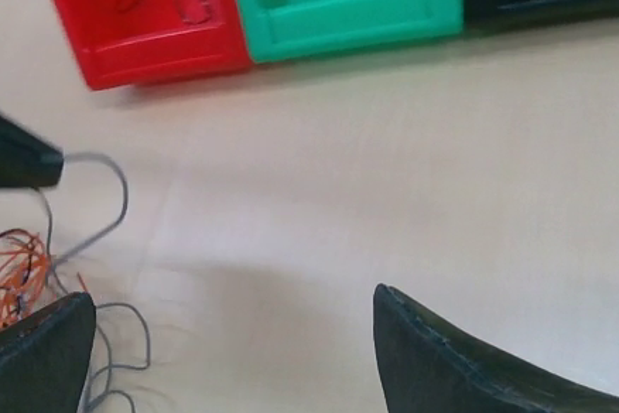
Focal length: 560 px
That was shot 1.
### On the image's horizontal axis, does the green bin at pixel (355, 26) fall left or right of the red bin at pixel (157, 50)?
right

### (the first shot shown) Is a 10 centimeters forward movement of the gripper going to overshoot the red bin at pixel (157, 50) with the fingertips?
nope

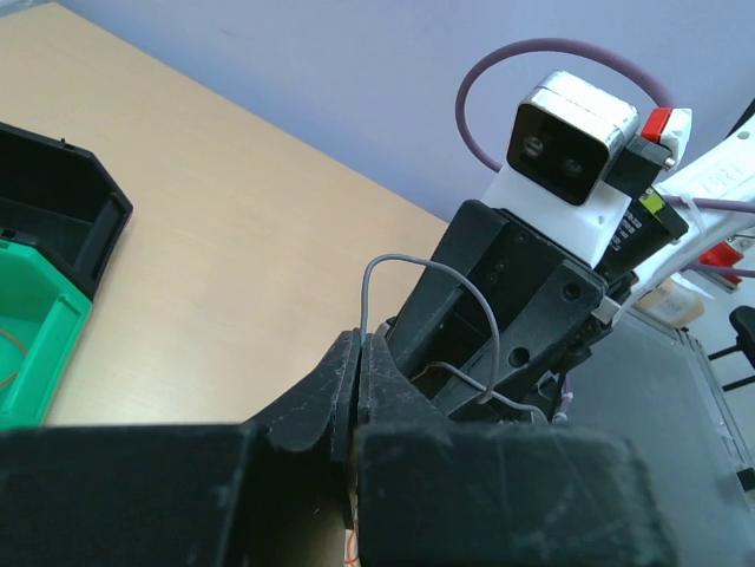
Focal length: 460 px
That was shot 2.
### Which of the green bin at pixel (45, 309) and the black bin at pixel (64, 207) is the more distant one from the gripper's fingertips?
black bin

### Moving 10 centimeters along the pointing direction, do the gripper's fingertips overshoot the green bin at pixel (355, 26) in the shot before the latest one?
nope

